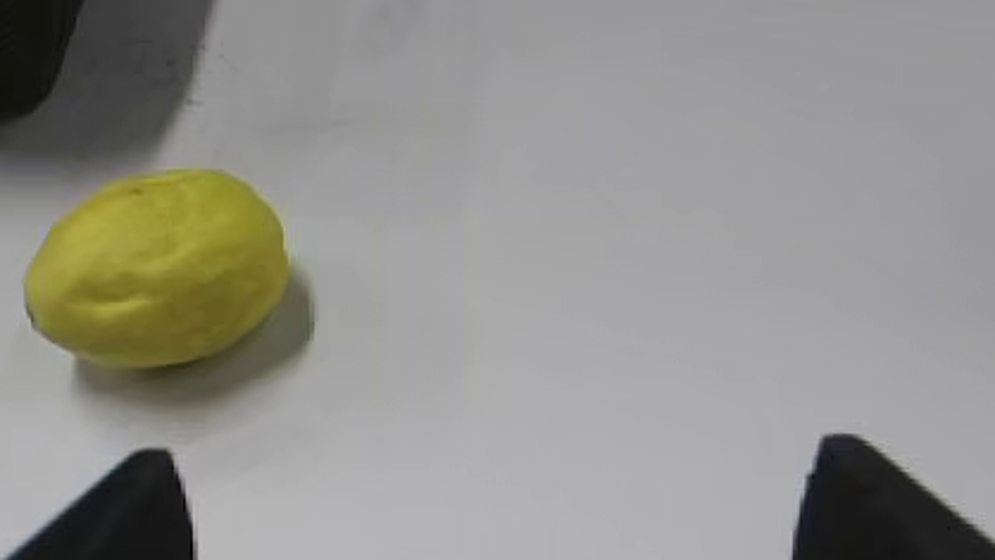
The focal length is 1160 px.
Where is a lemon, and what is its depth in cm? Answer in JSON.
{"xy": [160, 265], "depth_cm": 35.9}
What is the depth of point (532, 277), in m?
0.436
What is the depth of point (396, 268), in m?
0.435
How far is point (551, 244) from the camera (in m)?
0.446
